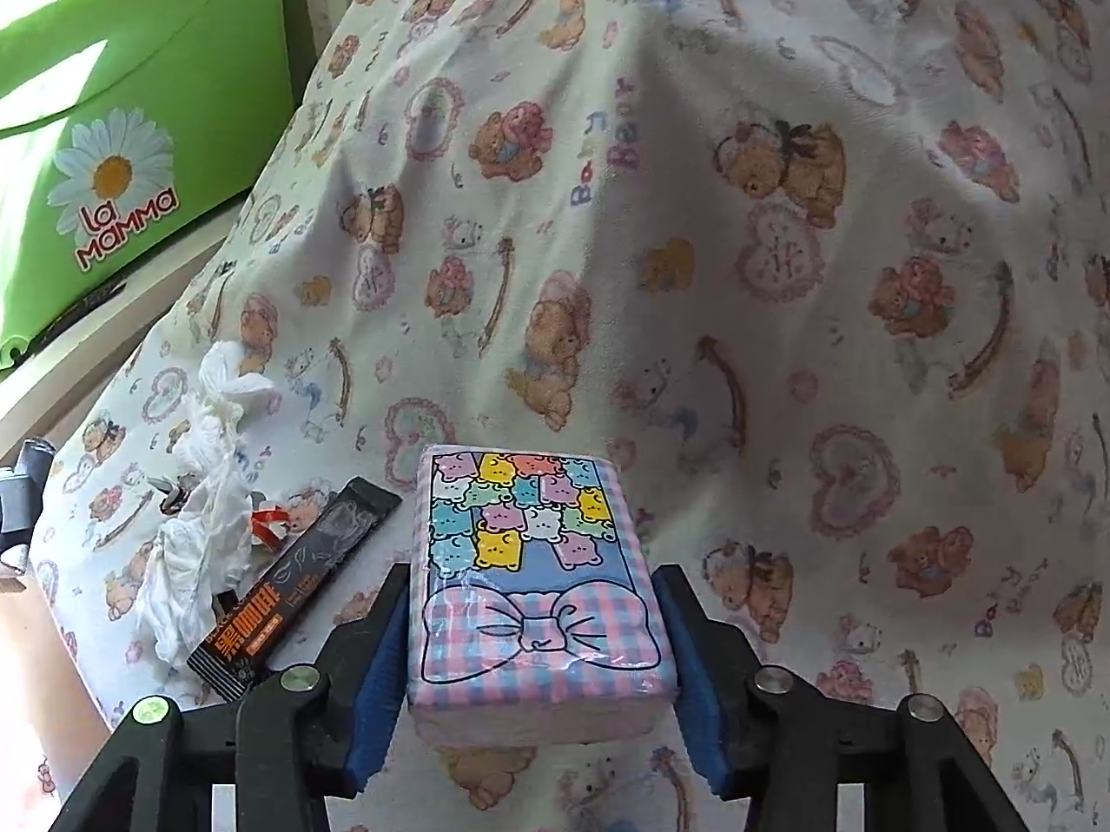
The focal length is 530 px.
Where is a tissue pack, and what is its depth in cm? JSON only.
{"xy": [539, 639], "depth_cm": 9.2}
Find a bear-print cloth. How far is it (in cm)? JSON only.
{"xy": [723, 212], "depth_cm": 13.5}
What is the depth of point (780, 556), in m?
0.157
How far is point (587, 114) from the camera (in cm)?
14.1
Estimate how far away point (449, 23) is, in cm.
18.5
